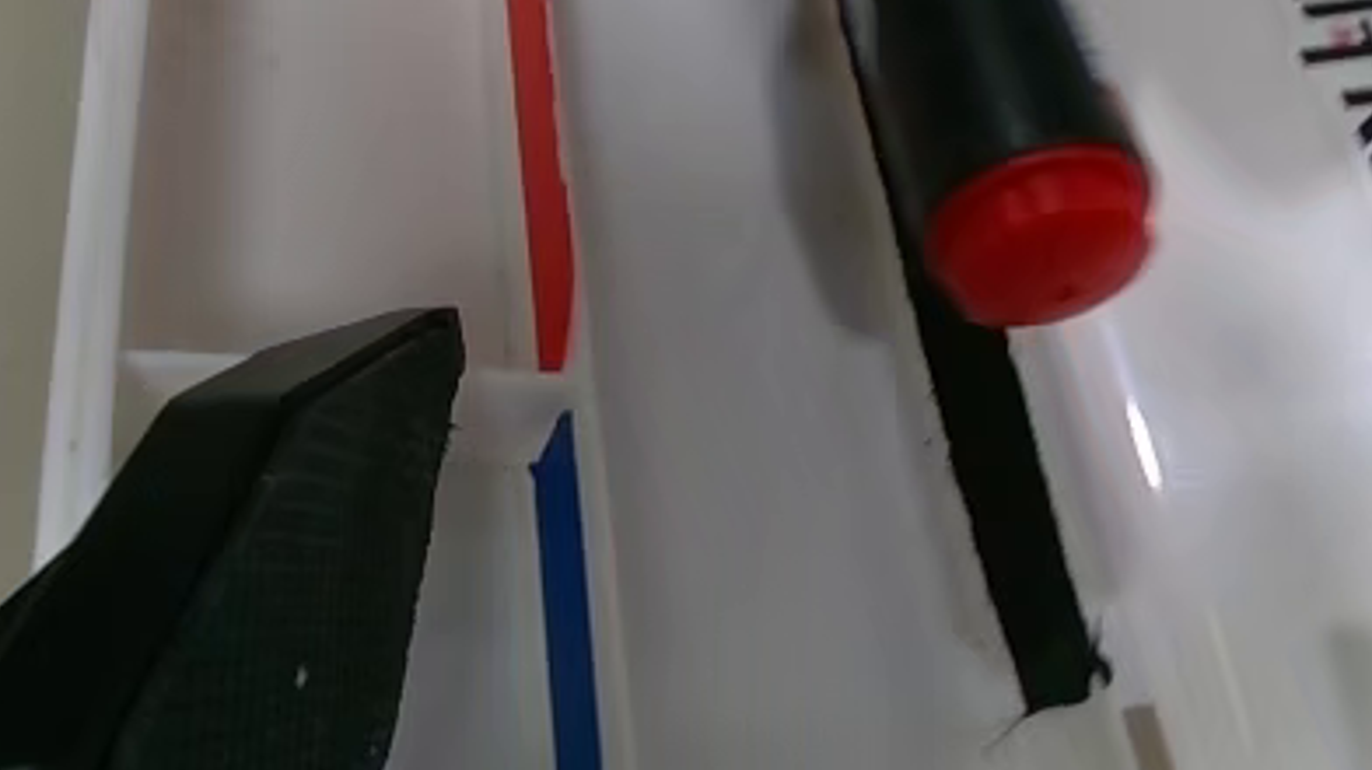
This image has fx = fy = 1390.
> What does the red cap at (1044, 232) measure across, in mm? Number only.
16
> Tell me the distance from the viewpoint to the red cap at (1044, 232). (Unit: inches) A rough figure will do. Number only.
4
